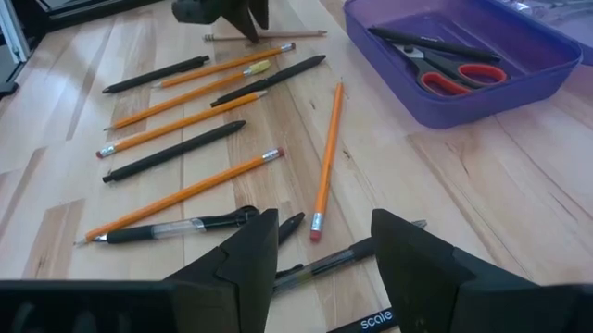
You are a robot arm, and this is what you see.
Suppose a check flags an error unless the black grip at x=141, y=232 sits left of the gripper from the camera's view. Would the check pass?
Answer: Yes
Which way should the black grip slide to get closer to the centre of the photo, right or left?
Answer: Right
